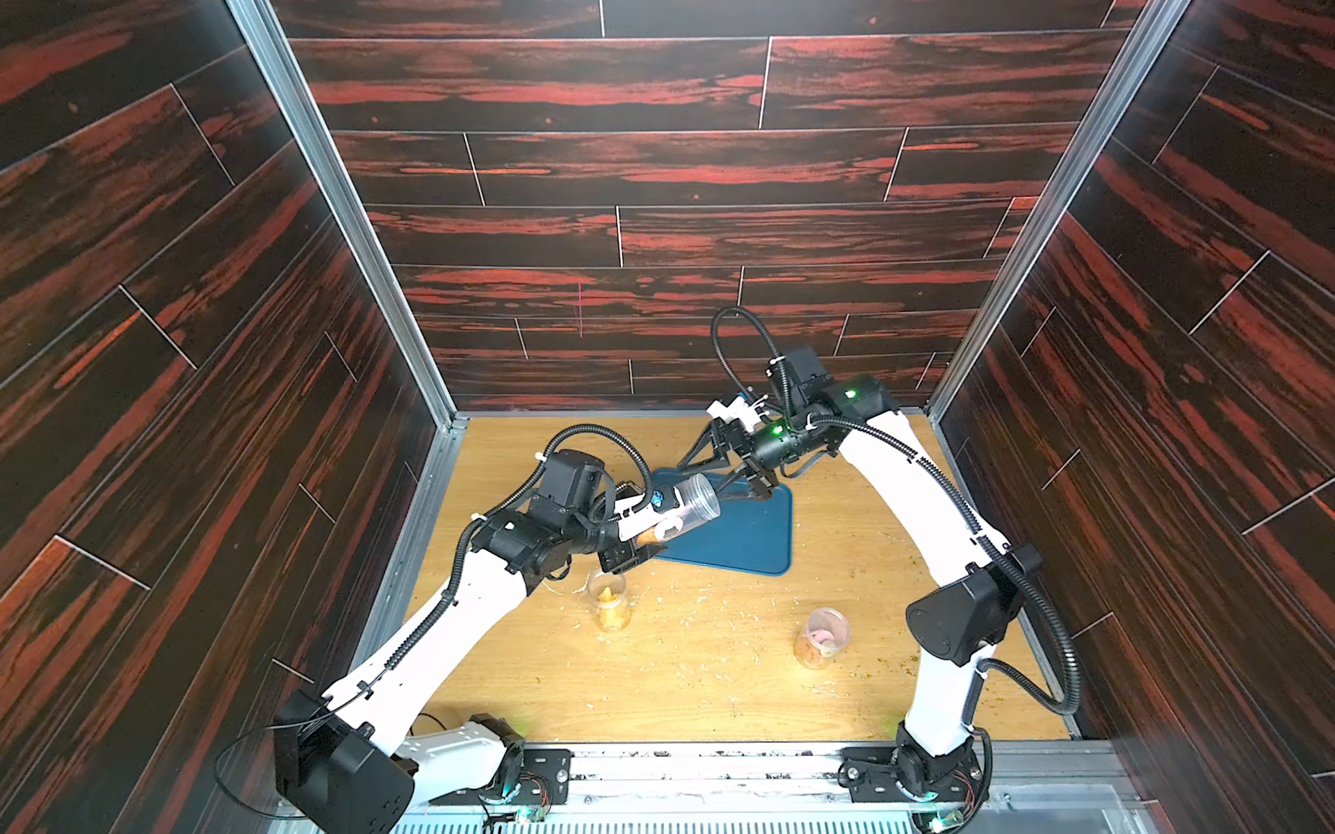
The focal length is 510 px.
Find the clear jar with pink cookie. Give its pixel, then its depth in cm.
(825, 638), 83.7 cm
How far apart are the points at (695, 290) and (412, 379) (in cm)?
65.5
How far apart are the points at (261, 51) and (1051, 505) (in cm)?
138.2
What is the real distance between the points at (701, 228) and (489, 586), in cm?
70.2
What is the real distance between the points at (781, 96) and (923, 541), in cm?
65.7
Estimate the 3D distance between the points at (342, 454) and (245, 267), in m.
0.312
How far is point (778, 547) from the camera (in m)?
0.989
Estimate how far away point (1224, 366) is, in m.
0.603
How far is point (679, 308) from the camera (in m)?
1.016
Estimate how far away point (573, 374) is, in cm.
116.6
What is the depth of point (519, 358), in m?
1.120
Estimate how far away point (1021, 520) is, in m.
0.964
